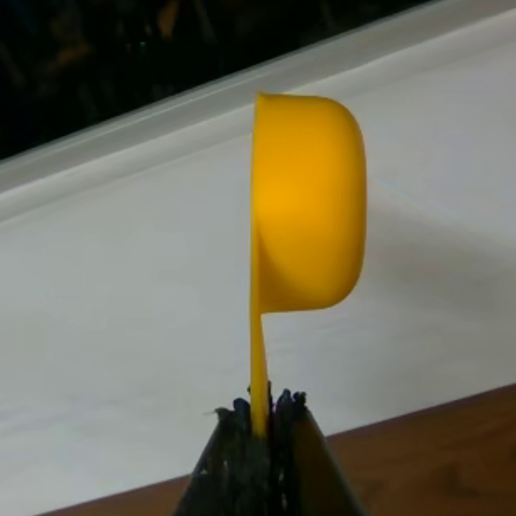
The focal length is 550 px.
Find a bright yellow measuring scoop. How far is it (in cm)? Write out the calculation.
Position in the image: (306, 133)
Endpoints: (251, 265), (360, 267)
Size in the image = sqrt((360 - 251)^2 + (267 - 265)^2) = 109 px
True size: about 2.3 cm
Depth = focal length * true size / size in the image = 550 * 2.3 / 109 = 11.6 cm
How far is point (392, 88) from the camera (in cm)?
37.6
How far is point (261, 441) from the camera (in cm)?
8.5
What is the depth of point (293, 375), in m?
0.523
